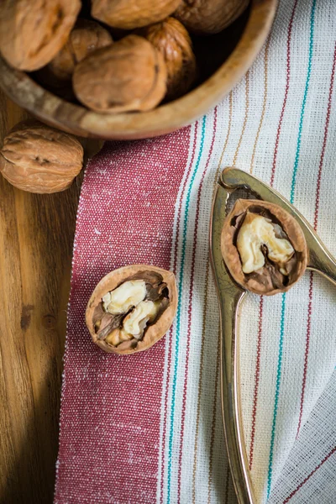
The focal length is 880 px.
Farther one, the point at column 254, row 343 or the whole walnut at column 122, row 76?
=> The point at column 254, row 343.
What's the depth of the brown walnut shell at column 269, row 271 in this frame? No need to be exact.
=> 382 mm.
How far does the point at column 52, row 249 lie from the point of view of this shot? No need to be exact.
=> 420 mm.
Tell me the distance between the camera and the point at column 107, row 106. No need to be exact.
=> 344 mm.
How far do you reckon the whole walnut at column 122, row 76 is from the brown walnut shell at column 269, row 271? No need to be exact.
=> 106 mm.
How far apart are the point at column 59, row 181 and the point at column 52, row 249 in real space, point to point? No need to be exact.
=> 37 mm.
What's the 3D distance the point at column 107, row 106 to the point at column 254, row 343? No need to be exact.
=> 133 mm.
